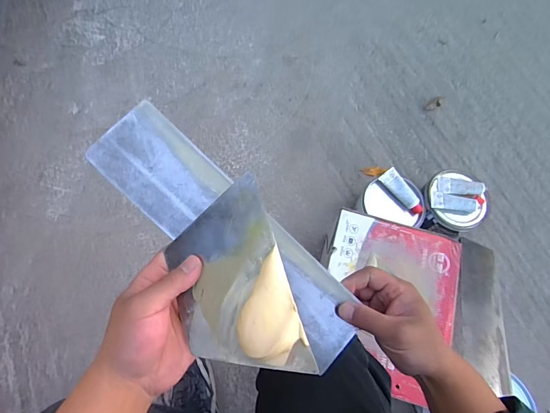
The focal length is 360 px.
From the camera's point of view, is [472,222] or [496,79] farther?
[496,79]

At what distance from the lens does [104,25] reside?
3.824 feet

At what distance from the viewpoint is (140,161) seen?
37.6 cm

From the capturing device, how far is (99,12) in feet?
3.89

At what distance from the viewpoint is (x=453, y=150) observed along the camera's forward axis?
1.04 metres

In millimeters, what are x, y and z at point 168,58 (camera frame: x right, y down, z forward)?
(-335, -464, 1113)

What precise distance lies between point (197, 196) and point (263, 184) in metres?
0.59

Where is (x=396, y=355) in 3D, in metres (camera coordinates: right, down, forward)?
(0.124, 0.152, 0.364)

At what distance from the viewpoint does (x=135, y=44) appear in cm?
113.5

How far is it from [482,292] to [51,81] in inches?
51.83

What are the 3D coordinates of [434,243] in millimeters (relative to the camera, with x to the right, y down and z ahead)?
(329, 76, 734)

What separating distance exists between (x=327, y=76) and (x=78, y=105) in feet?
2.47

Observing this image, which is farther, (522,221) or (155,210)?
(522,221)

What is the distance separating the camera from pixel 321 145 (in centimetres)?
101.8

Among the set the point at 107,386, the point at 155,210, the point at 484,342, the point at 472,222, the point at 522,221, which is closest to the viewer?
the point at 107,386

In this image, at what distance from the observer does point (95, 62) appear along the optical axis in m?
1.10

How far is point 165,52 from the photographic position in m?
1.12

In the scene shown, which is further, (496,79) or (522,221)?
(496,79)

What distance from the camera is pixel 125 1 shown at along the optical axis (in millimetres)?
1210

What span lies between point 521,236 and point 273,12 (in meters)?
1.02

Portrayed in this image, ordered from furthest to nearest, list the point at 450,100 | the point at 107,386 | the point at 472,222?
the point at 450,100 > the point at 472,222 > the point at 107,386

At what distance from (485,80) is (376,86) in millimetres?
369

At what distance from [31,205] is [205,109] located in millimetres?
528
